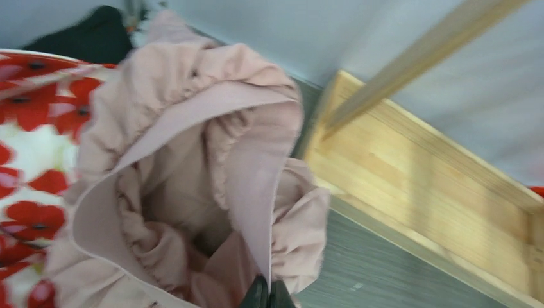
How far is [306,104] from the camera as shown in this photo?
45.1 cm
